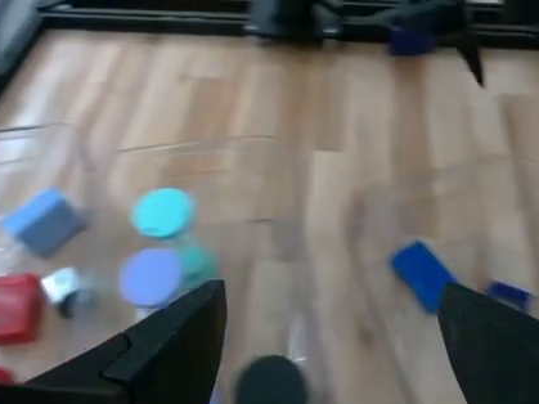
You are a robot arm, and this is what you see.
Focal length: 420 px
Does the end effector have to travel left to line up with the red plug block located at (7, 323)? yes
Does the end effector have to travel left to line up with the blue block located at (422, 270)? no
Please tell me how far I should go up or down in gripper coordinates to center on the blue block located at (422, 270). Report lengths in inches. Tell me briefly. Move 4.1 in down.
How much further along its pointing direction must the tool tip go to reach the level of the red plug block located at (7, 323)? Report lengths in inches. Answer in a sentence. The axial distance from the jaws to the red plug block located at (7, 323) is 8.1 in.
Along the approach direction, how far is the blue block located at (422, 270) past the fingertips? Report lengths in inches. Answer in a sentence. The blue block located at (422, 270) lies ahead of the gripper tips, along the gripper axis, by 9.7 in.
